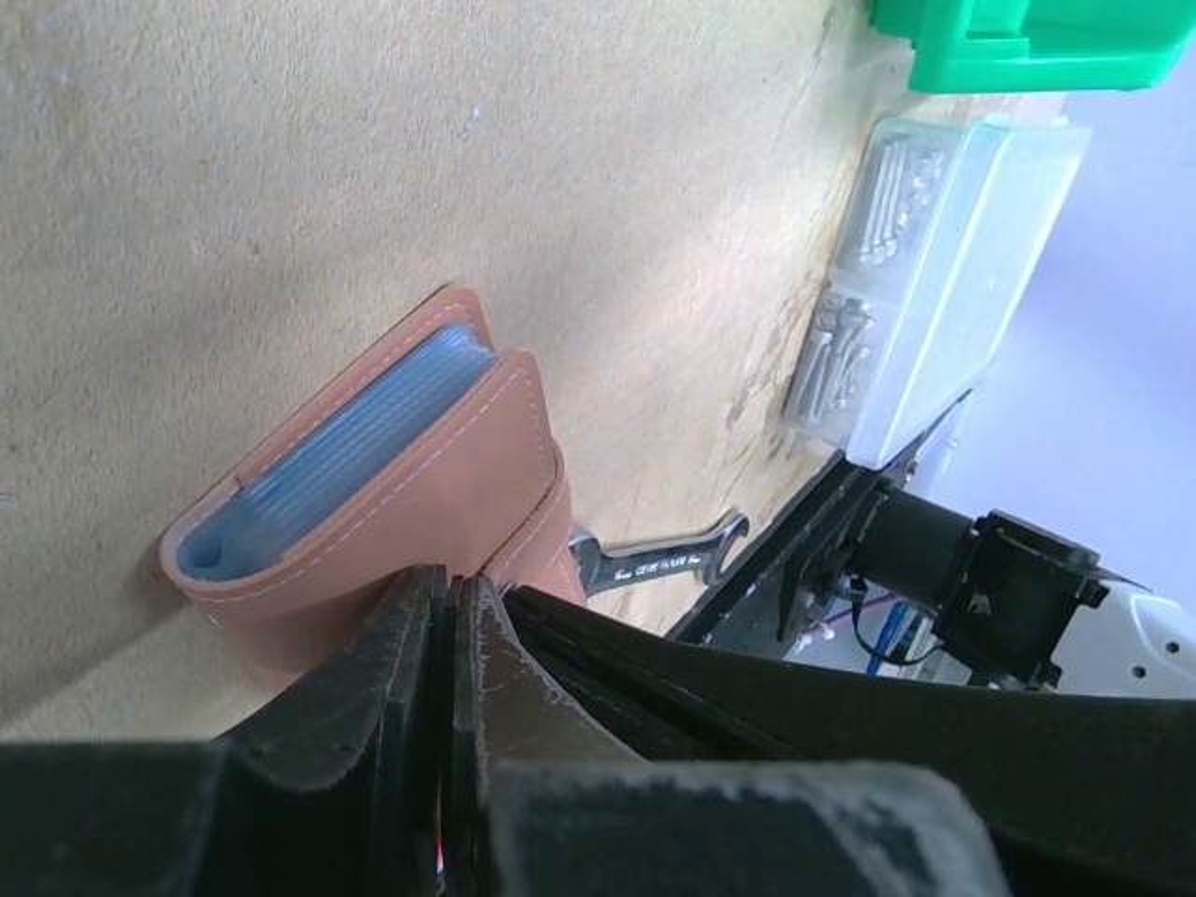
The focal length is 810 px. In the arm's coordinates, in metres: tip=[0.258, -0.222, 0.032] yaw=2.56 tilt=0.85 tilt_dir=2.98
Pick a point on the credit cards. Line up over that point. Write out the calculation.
Credit cards: at (331, 462)
Where the gripper would land: (448, 585)
Gap right in the picture ≈ -0.011 m
Gap up in the picture ≈ 0.024 m
Picture right, in the arm's axes = (cos(yaw), sin(yaw)) = (cos(2.56), sin(2.56)) = (-0.836, 0.549)
Picture up, in the arm's axes = (-sin(yaw), cos(yaw)) = (-0.549, -0.836)
Move = gap right × picture right + gap up × picture up = -0.011 × (-0.836, 0.549) + 0.024 × (-0.549, -0.836) = (-0.004, -0.026) m
Target = tip + move = (0.258, -0.222) + (-0.004, -0.026) = (0.254, -0.248) m
Distance to move = √((-0.004)² + (-0.026)²) = 0.026 m
Lined up to begin with (within 0.02 m)? 0.026 ≥ 0.02, so no
